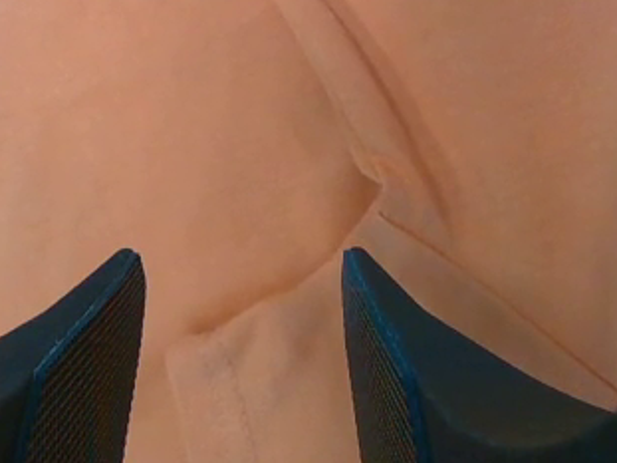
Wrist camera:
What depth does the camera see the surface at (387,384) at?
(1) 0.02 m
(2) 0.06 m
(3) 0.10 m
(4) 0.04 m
(3) 0.10 m
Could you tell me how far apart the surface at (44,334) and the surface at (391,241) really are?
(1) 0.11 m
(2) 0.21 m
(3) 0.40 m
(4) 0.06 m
(1) 0.11 m
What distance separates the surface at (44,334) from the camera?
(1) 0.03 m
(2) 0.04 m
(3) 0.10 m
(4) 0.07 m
(3) 0.10 m
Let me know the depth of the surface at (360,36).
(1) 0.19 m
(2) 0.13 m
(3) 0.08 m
(1) 0.19 m
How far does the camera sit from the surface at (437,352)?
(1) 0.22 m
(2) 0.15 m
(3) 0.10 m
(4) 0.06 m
(3) 0.10 m
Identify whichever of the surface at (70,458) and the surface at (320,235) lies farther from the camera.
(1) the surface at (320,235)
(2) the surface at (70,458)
(1) the surface at (320,235)
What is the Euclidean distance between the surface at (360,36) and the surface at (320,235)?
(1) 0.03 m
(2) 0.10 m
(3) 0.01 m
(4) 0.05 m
(4) 0.05 m
